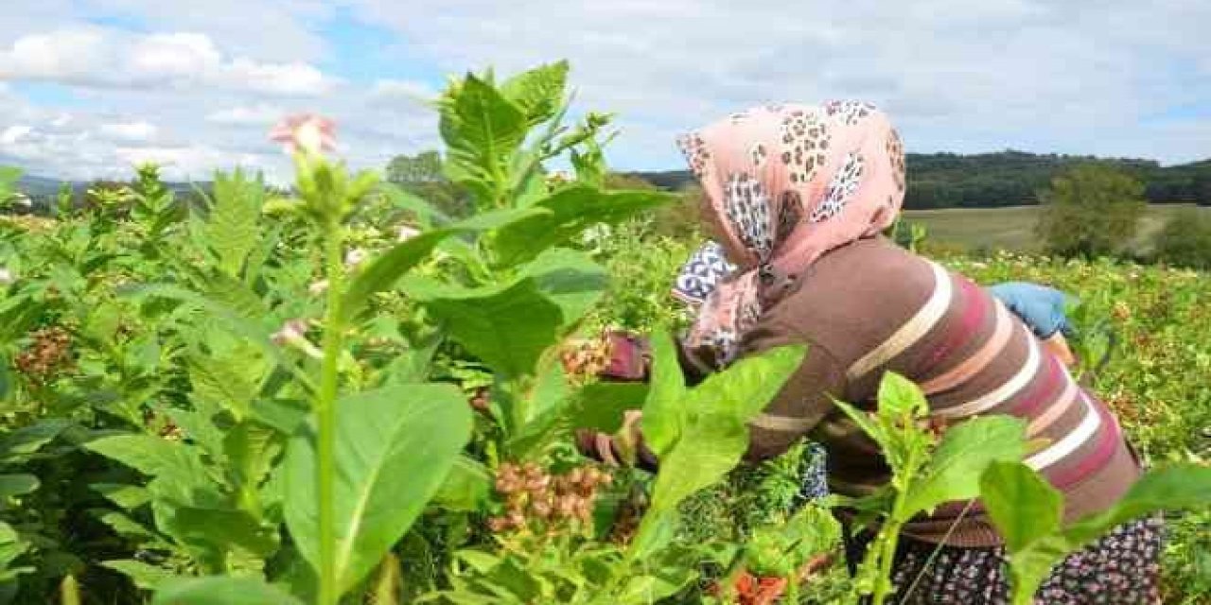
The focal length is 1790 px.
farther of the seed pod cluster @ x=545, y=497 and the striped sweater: striped sweater
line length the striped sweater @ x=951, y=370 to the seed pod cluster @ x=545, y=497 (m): 0.99
